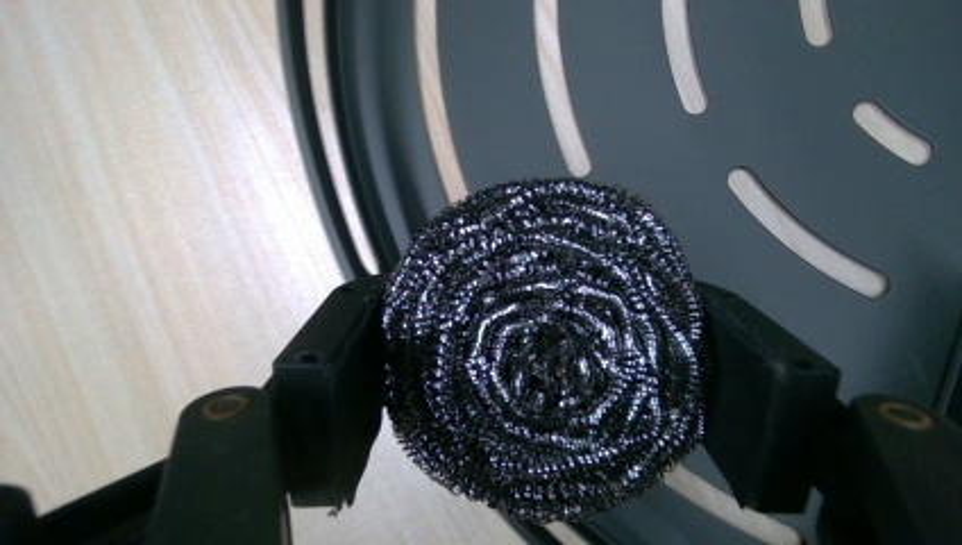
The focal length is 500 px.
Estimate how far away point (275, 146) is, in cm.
17.2
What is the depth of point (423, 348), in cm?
6.9
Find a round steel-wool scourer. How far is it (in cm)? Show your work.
Position in the image: (545, 321)
Edge pixels: (389, 355), (700, 346)
Span in pixels = √((700 - 389)² + (355 - 346)²) = 311 px
Real span ≈ 4.3 cm
Depth = focal length × real span / span in pixels = 500 × 4.3 / 311 = 6.9 cm
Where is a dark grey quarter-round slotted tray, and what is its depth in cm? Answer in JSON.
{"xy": [876, 203], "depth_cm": 14.6}
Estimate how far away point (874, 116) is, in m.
0.146
